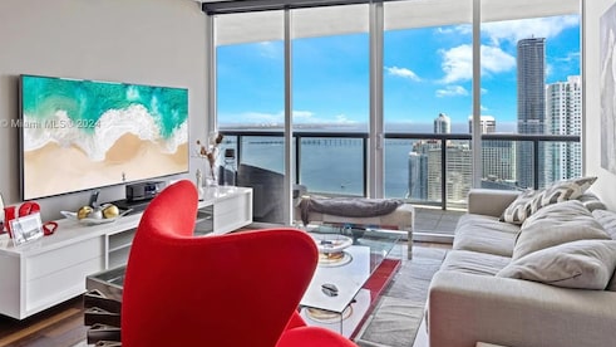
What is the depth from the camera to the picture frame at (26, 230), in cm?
251.2
